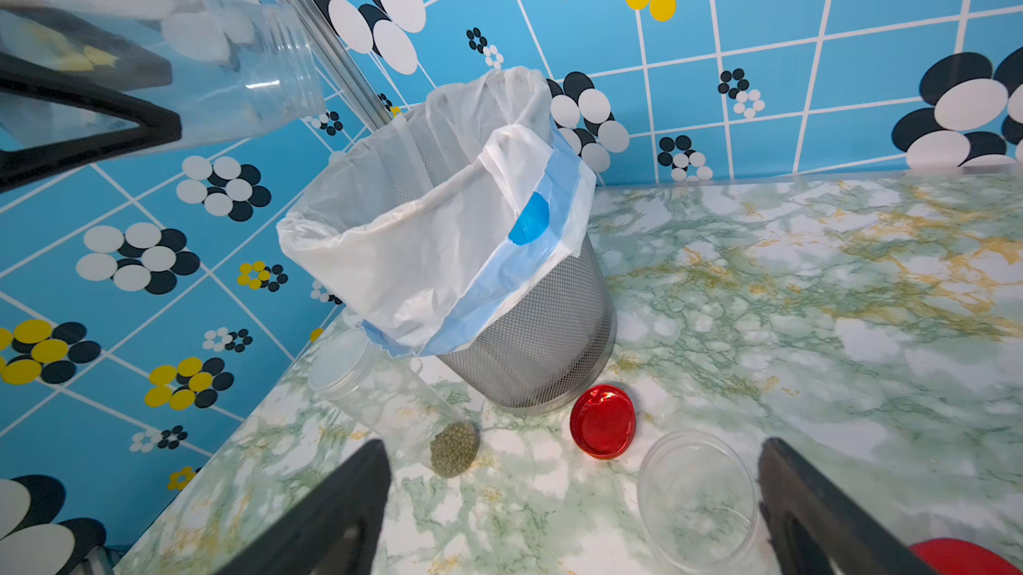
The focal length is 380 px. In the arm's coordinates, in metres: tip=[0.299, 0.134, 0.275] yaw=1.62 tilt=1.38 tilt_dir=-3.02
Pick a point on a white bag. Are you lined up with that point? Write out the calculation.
White bag: pixel (434, 223)
Where the gripper would land, going straight down: below the image
Error right in the image: about -0.092 m
Error up in the image: about 0.150 m
Image right, in the arm's axes = (cos(yaw), sin(yaw)) = (cos(1.62), sin(1.62)) = (-0.049, 0.999)
Image up, in the arm's axes = (-sin(yaw), cos(yaw)) = (-0.999, -0.049)
Move = error right * image right + error up * image up = -0.092 * (-0.049, 0.999) + 0.150 * (-0.999, -0.049) = (-0.145, -0.099) m
New position = tip + move = (0.299, 0.134) + (-0.145, -0.099) = (0.154, 0.035) m
Distance to move = sqrt((-0.145)^2 + (-0.099)^2) = 0.176 m
Lined up (within 0.02 m)? 0.176 >= 0.02, so no
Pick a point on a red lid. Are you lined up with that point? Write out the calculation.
Red lid: pixel (601, 419)
Where the gripper would land, going straight down: below the image
Error right in the image: about -0.057 m
Error up in the image: about 0.152 m
Image right, in the arm's axes = (cos(yaw), sin(yaw)) = (cos(1.62), sin(1.62)) = (-0.049, 0.999)
Image up, in the arm's axes = (-sin(yaw), cos(yaw)) = (-0.999, -0.049)
Move = error right * image right + error up * image up = -0.057 * (-0.049, 0.999) + 0.152 * (-0.999, -0.049) = (-0.149, -0.064) m
New position = tip + move = (0.299, 0.134) + (-0.149, -0.064) = (0.150, 0.070) m
Distance to move = sqrt((-0.149)^2 + (-0.064)^2) = 0.162 m
Lined up (within 0.02 m)? 0.162 >= 0.02, so no
